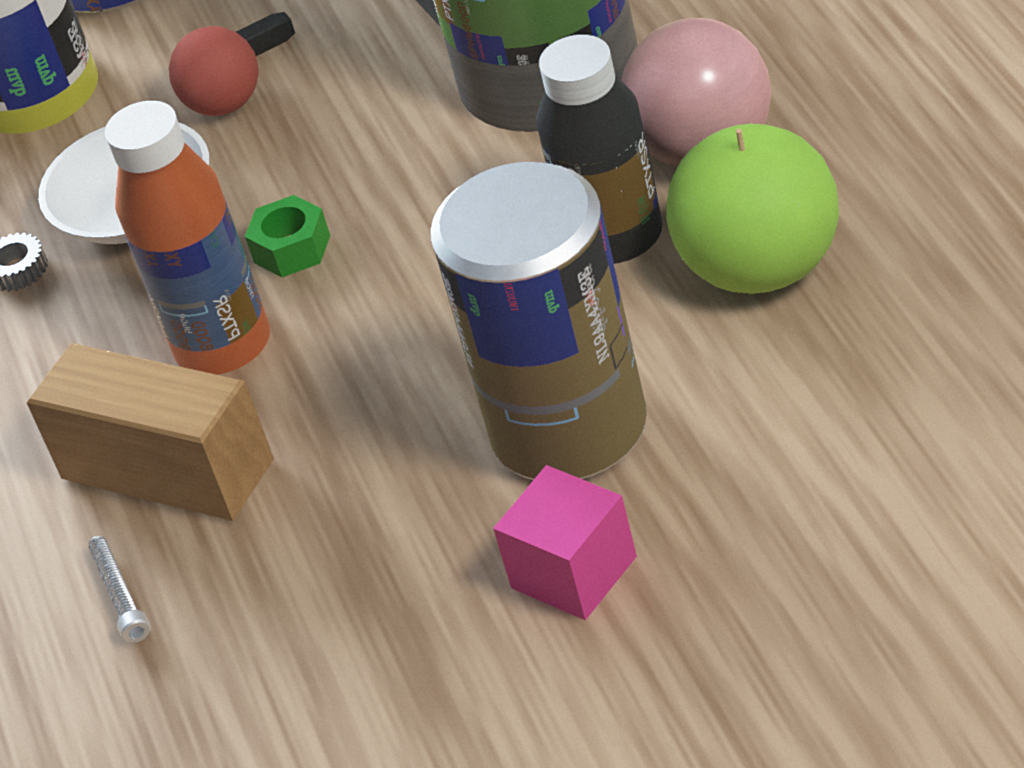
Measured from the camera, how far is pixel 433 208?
48.90 inches

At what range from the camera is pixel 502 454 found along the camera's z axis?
1.109m

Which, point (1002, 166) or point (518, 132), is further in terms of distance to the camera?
point (518, 132)

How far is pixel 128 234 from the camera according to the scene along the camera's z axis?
1145mm

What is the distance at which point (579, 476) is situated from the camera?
1101 mm

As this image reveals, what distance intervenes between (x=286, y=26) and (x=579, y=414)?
355 millimetres

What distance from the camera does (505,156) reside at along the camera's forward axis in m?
1.258

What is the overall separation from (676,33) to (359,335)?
19.1 cm

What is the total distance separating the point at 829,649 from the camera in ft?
3.356

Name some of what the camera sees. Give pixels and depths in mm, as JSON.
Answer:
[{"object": "bolt", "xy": [119, 593], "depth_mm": 1100}, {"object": "bottle", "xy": [184, 243], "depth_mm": 1139}]

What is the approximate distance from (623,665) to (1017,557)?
15.5cm

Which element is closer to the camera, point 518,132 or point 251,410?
point 251,410

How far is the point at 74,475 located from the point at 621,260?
9.97 inches

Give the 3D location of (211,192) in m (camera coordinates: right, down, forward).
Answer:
(-0.125, -0.080, 1.139)

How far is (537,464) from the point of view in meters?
1.098

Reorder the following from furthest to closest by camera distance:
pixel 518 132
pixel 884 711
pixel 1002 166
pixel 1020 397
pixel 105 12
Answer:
pixel 105 12
pixel 518 132
pixel 1002 166
pixel 1020 397
pixel 884 711

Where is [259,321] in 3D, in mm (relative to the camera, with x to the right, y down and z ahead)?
(-110, -27, 1192)

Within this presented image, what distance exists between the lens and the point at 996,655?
39.61 inches
